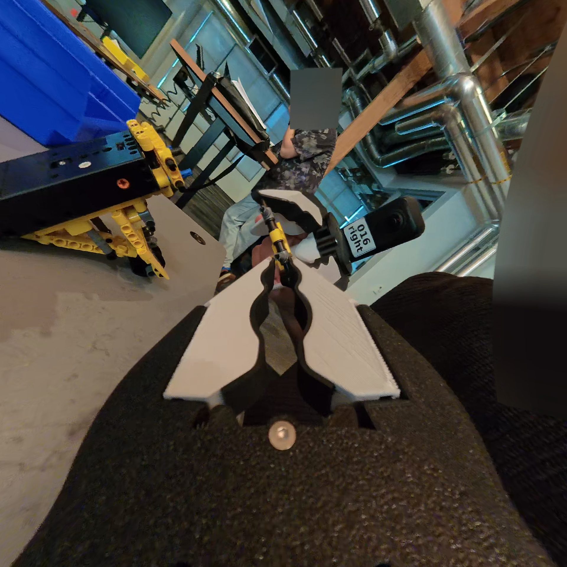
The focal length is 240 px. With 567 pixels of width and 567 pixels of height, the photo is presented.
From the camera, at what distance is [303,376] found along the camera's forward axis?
7.3 centimetres

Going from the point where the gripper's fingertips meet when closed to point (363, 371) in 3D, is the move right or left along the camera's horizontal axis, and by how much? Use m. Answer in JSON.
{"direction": "right", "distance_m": 0.024}

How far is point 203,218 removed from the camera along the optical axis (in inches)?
133.99

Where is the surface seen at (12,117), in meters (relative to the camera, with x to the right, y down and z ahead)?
(-0.293, -0.179, 0.257)

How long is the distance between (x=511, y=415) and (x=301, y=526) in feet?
0.67

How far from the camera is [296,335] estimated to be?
361 millimetres

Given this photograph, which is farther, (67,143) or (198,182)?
(198,182)

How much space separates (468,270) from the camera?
252.3cm

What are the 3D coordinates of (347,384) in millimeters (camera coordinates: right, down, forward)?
(18, 28, 67)

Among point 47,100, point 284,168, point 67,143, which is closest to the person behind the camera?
point 47,100

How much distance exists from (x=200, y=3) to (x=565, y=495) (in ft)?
25.87

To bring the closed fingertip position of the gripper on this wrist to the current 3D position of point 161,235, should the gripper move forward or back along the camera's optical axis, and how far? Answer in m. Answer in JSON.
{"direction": "forward", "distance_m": 0.190}

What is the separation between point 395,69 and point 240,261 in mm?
2959

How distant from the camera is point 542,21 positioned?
190.6cm

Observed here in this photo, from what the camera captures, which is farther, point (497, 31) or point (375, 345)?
point (497, 31)

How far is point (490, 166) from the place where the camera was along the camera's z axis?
2.12 meters

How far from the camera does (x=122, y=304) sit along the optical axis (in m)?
0.20

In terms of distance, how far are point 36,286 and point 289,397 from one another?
9.04 inches

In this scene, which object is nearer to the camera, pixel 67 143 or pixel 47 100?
pixel 47 100

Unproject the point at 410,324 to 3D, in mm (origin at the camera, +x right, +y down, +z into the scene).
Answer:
(148, 48, 276)

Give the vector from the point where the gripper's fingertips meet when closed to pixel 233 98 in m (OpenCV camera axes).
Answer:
(-0.269, -0.981, 1.125)

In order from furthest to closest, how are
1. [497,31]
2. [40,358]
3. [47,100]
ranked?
[497,31]
[47,100]
[40,358]

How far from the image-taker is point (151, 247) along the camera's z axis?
0.22 metres

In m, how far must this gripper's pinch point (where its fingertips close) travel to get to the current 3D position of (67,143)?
0.34

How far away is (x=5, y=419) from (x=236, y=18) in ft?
22.57

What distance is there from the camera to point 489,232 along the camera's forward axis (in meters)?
2.61

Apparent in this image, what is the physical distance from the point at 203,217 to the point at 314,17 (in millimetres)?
3187
